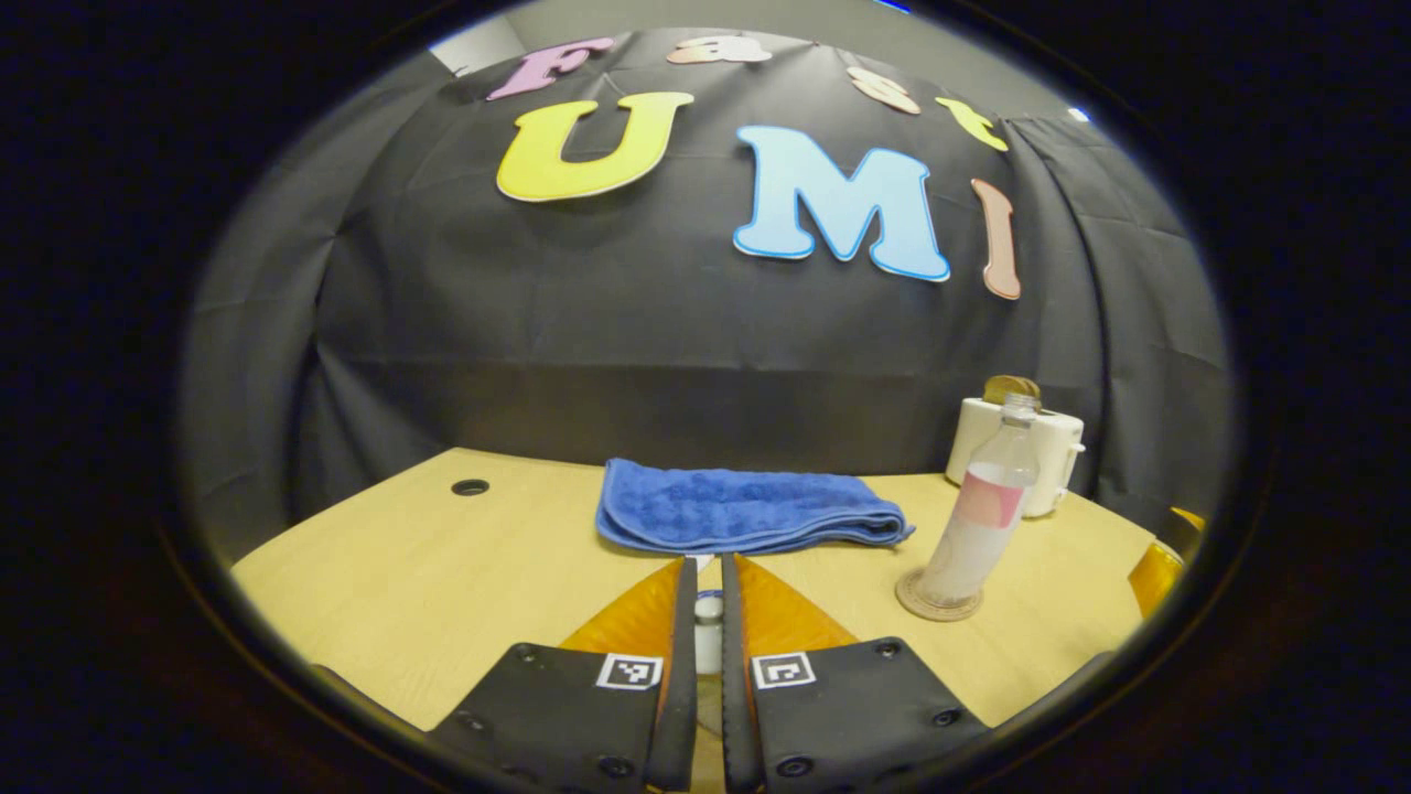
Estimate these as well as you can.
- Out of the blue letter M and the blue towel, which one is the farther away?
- the blue letter M
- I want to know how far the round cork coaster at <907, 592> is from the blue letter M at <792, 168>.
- 0.696 m
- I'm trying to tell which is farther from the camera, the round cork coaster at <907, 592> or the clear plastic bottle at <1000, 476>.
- the round cork coaster
